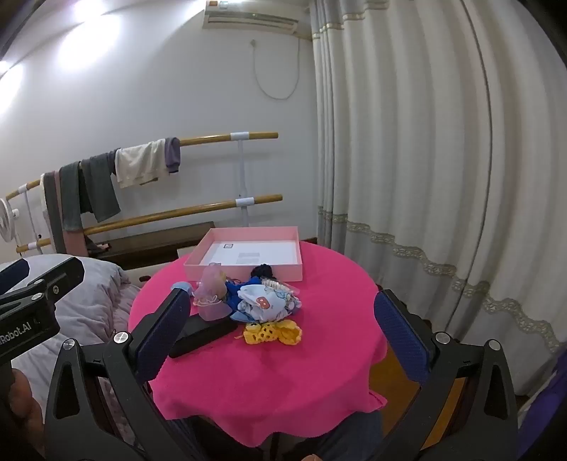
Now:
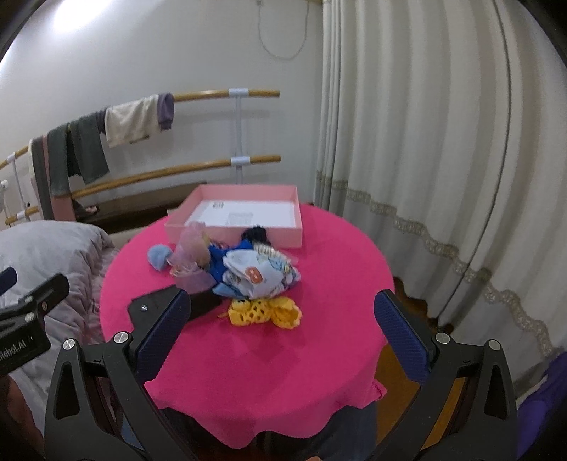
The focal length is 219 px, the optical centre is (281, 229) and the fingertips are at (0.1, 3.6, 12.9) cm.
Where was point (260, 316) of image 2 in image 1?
[269, 336]
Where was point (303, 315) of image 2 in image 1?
[303, 333]
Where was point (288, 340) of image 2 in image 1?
[293, 353]
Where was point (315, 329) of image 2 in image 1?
[315, 344]
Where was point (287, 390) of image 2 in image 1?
[293, 391]
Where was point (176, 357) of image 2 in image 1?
[199, 371]
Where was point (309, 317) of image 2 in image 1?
[309, 335]
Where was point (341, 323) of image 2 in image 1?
[337, 339]
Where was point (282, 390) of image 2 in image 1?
[288, 391]
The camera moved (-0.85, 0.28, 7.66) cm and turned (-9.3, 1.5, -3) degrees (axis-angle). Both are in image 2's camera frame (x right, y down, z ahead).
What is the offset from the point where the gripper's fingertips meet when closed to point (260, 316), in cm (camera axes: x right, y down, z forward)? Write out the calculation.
Match in image 1: (269, 336)
Lens distortion: too large to triangulate
Depth ≈ 26.2 cm
Right of the camera ≈ -2.6 cm
Down from the camera ≈ 11.1 cm
Offset = (right, down, depth) - fingertips = (-2.6, 11.1, 26.2) - (0.1, 3.6, 12.9) = (-2.7, 7.5, 13.3) cm
Would the fingertips close on that exact spot? no
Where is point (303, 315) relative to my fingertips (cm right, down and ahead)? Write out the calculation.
Match in image 1: (303, 333)
Lens distortion: too large to triangulate
Depth ≈ 29.5 cm
Right of the camera ≈ 3.1 cm
Down from the camera ≈ 12.3 cm
Offset = (right, down, depth) - fingertips = (3.1, 12.3, 29.5) - (0.1, 3.6, 12.9) = (3.0, 8.7, 16.6) cm
Would the fingertips close on that exact spot? no
